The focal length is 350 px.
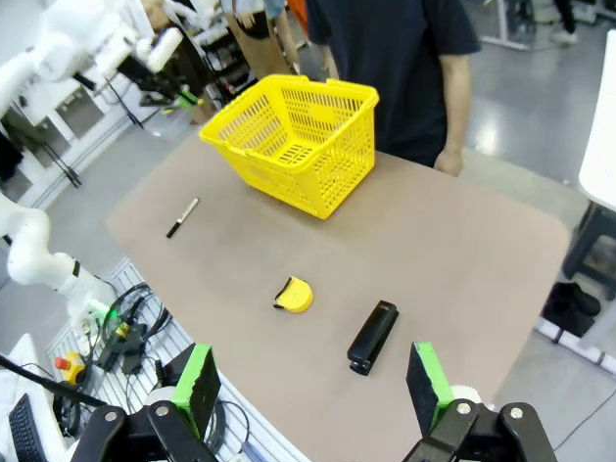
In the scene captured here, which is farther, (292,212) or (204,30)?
(204,30)

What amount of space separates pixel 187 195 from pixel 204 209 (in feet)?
0.37

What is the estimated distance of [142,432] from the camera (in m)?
0.09

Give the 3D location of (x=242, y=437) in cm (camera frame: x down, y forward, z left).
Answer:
(42.9, 64.4, 13.7)

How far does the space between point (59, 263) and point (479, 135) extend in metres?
2.28

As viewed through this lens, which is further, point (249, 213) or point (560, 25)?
point (560, 25)

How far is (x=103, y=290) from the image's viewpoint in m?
0.99

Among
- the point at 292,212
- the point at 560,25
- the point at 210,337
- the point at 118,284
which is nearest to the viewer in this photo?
the point at 210,337

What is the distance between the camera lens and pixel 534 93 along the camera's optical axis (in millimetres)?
2137

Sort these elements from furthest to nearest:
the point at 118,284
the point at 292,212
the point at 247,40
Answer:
the point at 247,40 → the point at 118,284 → the point at 292,212

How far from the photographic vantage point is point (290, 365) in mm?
568

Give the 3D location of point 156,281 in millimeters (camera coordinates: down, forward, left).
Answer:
(121, 800, 368)

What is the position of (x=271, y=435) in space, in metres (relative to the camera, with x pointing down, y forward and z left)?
(0.413, 0.634, 0.074)

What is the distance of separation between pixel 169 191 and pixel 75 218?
9.735 ft

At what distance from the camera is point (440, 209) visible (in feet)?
2.17

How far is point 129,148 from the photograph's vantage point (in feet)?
12.20

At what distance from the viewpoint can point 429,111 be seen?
0.86 m

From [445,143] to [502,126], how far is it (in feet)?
4.93

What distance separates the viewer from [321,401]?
0.51 meters

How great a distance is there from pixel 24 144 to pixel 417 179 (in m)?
4.50

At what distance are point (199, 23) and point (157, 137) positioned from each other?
1489mm

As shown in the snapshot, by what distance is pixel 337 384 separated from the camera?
1.712 feet

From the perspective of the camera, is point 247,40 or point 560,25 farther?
point 560,25
